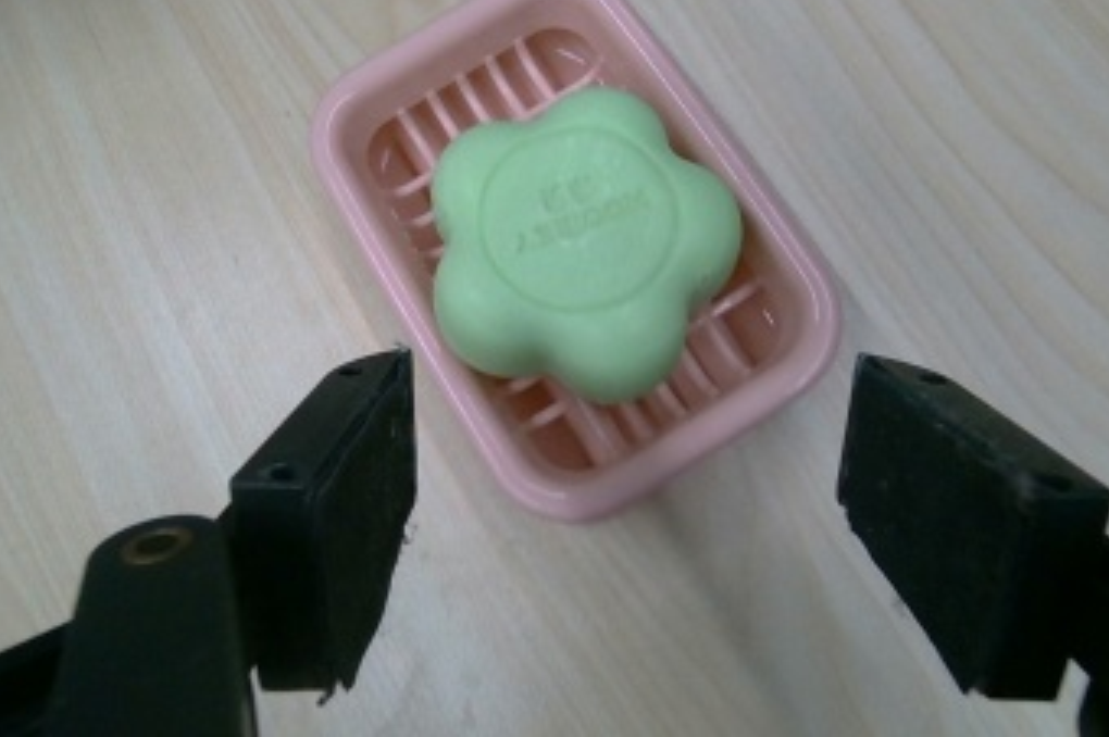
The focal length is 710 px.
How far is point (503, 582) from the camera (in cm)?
17.7
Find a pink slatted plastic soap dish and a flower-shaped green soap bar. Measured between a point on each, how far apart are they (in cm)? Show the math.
Pink slatted plastic soap dish: at (781, 389), depth: about 14.5 cm
Flower-shaped green soap bar: at (582, 246), depth: about 13.3 cm
Offset across the image: about 5.0 cm
Depth offset = 14.5 - 13.3 = 1.2 cm
Straight-line distance = sqrt(offset across the image^2 + depth offset^2) = sqrt(5.0^2 + 1.2^2) = 5.1 cm
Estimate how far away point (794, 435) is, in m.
0.177
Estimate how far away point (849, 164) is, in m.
0.188
